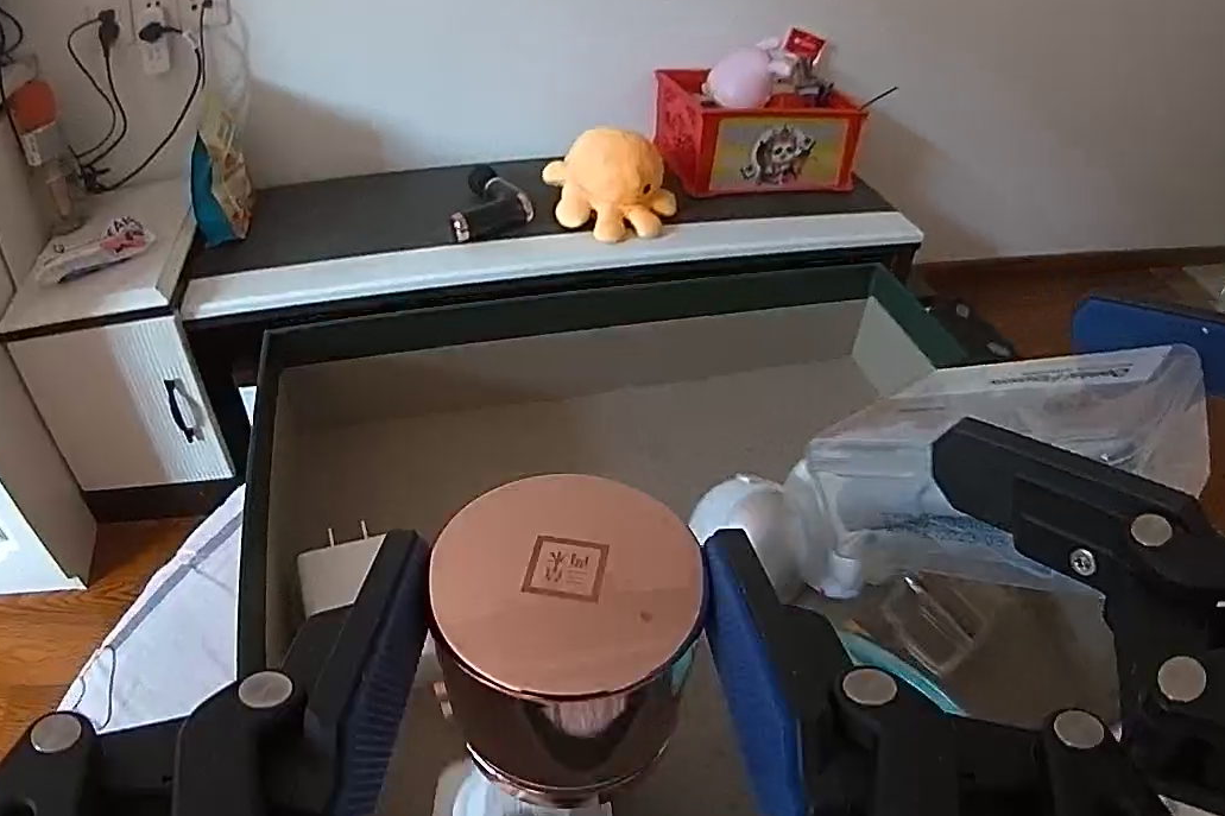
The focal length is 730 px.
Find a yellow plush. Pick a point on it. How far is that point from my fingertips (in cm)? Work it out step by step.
Where the fingertips would meet: at (558, 551), depth ≈ 13.1 cm
Yellow plush: at (619, 179), depth ≈ 104.3 cm
Forward = object depth − fingertip depth = 104.3 − 13.1 = 91.2 cm
Right of the fingertips ≈ 8.8 cm
Down from the fingertips ≈ -29.8 cm
Distance = √(forward² + right² + down²) = √(91.2² + 8.8² + (-29.8)²) = 96.3 cm
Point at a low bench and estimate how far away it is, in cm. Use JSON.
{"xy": [551, 245], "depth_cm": 104.7}
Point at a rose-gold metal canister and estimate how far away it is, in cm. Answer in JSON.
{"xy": [563, 637], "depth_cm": 8.6}
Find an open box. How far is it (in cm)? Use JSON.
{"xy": [578, 322], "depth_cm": 30.7}
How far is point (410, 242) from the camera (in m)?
1.049
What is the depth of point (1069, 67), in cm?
143.4
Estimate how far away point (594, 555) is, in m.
0.095
